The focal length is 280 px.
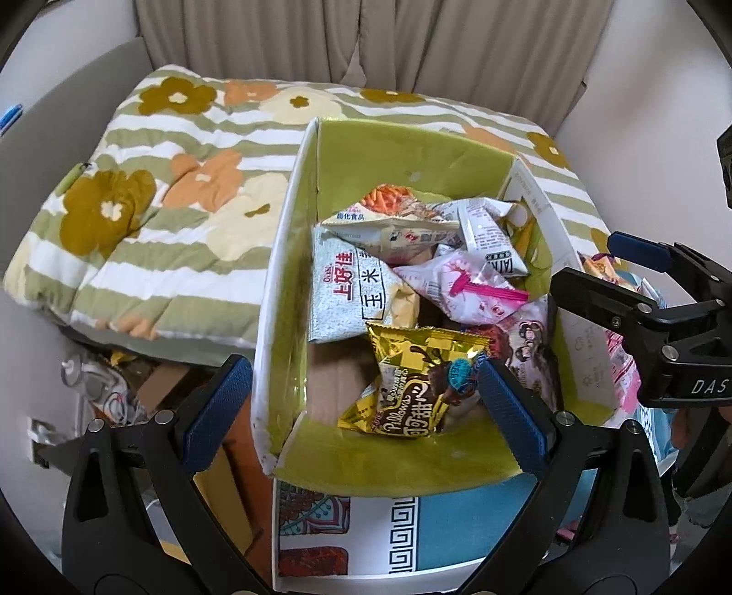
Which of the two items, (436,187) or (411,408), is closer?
(411,408)

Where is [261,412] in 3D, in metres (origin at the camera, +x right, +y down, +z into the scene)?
(-0.053, 0.067, 0.126)

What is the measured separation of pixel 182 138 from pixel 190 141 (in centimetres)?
2.9

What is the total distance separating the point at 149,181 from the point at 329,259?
27.15 inches

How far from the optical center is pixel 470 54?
3.327 ft

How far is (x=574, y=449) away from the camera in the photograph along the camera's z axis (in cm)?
5.0

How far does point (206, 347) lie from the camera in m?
0.53

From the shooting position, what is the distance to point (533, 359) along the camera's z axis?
17.8 cm

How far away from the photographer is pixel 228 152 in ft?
2.38

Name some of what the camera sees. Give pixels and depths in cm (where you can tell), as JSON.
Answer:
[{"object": "pink milk-candy bag", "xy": [462, 293], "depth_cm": 22.3}, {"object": "floor", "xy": [242, 474]}, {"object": "green-lined cardboard box", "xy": [412, 151], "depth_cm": 30.9}, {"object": "blue patterned table", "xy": [416, 533]}]

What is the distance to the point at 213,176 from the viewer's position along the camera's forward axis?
0.67 m

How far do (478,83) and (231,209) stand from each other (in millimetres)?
1437

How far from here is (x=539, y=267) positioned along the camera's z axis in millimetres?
272

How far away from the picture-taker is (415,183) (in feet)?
1.13

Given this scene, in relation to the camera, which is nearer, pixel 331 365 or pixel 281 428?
pixel 281 428

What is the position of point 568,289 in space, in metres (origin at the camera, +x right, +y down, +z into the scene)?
(0.085, 0.004, 0.095)

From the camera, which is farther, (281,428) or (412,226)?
(412,226)

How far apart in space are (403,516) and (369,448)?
117 millimetres
